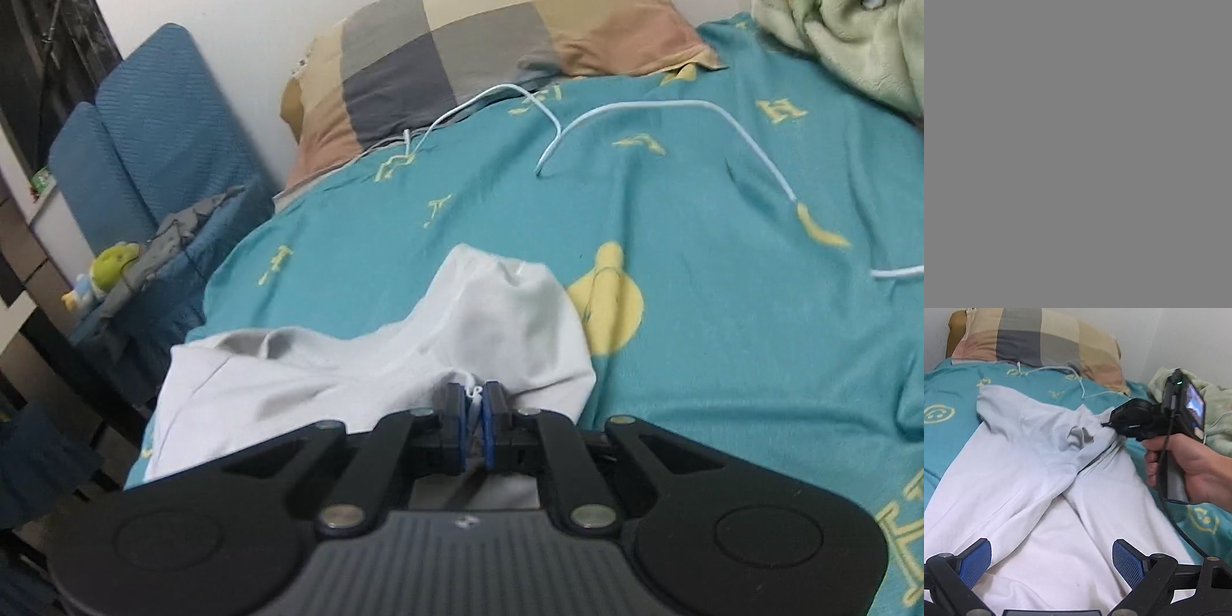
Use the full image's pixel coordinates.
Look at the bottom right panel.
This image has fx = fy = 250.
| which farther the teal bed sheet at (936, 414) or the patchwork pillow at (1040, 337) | The patchwork pillow |
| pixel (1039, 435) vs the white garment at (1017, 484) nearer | The white garment at (1017, 484) |
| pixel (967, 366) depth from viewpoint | 69 cm |
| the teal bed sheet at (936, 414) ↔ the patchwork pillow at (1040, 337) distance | 65 cm |
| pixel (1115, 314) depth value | 122 cm |
